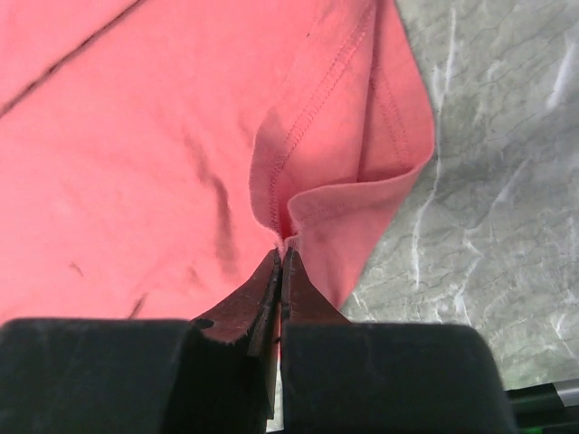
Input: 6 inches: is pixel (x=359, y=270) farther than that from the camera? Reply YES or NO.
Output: YES
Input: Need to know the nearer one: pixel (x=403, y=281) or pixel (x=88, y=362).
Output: pixel (x=88, y=362)
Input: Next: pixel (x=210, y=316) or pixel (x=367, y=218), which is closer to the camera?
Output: pixel (x=210, y=316)
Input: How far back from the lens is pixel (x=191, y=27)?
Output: 7 inches
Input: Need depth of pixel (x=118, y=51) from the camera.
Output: 8 inches
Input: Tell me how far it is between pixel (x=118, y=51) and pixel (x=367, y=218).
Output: 6 inches
